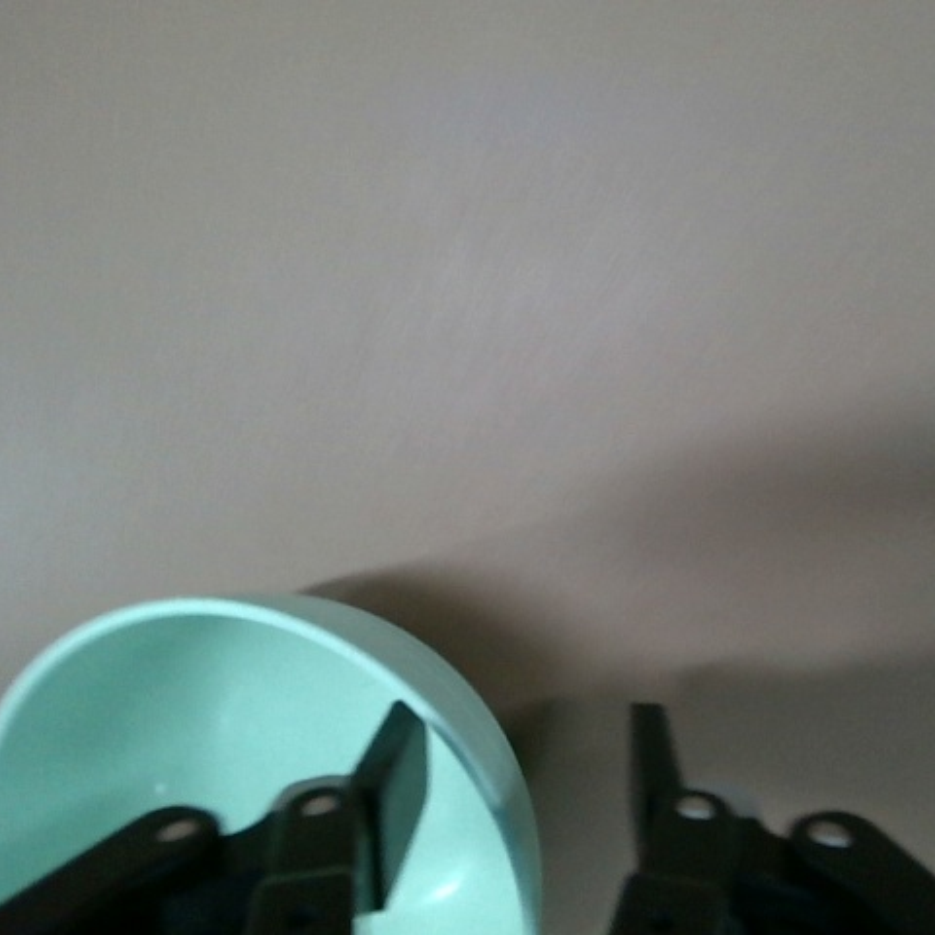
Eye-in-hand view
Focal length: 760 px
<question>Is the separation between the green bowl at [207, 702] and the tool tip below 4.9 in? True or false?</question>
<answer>true</answer>
